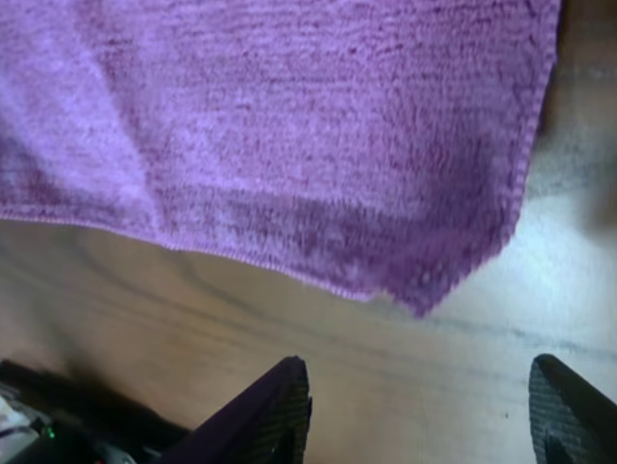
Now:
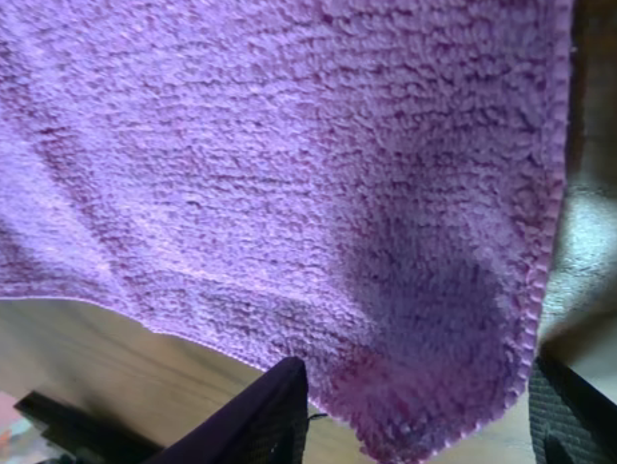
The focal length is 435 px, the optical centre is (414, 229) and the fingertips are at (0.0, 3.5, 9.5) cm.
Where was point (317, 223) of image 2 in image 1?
[353, 117]
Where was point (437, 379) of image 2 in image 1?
[439, 246]
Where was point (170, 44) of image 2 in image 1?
out of view
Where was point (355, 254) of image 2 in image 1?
[382, 144]
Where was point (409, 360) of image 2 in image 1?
[412, 237]
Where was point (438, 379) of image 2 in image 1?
[440, 246]
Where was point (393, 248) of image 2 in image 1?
[415, 134]
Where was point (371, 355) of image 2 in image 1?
[375, 239]
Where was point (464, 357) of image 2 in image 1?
[462, 223]
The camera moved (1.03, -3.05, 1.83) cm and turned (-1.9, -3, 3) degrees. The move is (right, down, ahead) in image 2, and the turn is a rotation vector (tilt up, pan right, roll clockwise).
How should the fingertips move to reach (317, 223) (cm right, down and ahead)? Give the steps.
In image 1: (353, 117)
Lens distortion: small
Without the rotation = (353, 117) rotated by (1.9, 3, -3) degrees = (369, 105)
Disparity in y = 105 - 223 = -118 px
Pixels from centre = 105 - 229 = -124 px
Depth = (focal length * move down - pixels from centre * move ahead) / disparity = (435 * (-3.05) - (-124) * 1.83) / (-118) = (-1326.75 - (-226.92)) / (-118) = -1099.83 / (-118) = 9.3 cm
Right of the camera = (x - centre x) * depth / focal length = (317 - 414) * 9.3 / 435 = -2.1 cm
Down from the camera = (y - centre y) * depth / focal length = (223 - 229) * 9.3 / 435 = -0.1 cm
Offset = (right, down, depth) - fingertips = (-2.1, -0.1, 9.3) - (0.0, 3.5, 9.5) = (-2.1, -3.6, -0.2) cm
Between the fingers? no
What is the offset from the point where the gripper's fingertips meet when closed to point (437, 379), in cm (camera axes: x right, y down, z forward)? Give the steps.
In image 1: (439, 246)
Lens distortion: small
Without the rotation = (439, 246) rotated by (1.9, 3, -3) degrees = (462, 230)
Disparity in y = 230 - 379 = -149 px
Pixels from centre = 230 - 229 = 1 px
Depth = (focal length * move down - pixels from centre * move ahead) / disparity = (435 * (-3.05) - 1 * 1.83) / (-149) = (-1326.75 - 1.83) / (-149) = -1328.58 / (-149) = 8.9 cm
Right of the camera = (x - centre x) * depth / focal length = (437 - 414) * 8.9 / 435 = 0.5 cm
Down from the camera = (y - centre y) * depth / focal length = (379 - 229) * 8.9 / 435 = 3.1 cm
Offset = (right, down, depth) - fingertips = (0.5, 3.1, 8.9) - (0.0, 3.5, 9.5) = (0.5, -0.4, -0.6) cm
Between the fingers? yes
